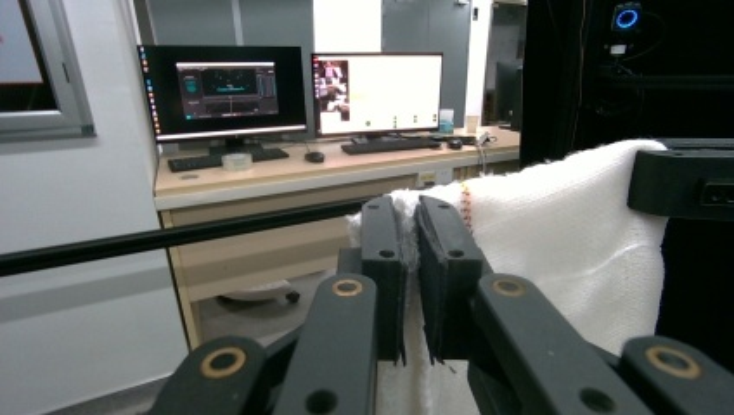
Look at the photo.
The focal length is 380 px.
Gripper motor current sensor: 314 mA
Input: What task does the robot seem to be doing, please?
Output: The gripper seems to be handling a white cloth draped over a bar, perhaps hanging it up or taking it down.
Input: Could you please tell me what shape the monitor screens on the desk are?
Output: The monitor screens are rectangular.
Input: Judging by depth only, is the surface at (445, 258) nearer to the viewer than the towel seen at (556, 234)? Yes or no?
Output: yes
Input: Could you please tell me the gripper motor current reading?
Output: 314 mA
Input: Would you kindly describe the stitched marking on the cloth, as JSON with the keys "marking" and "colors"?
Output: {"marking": "a narrow line of stitching", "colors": ["red", "yellow"]}
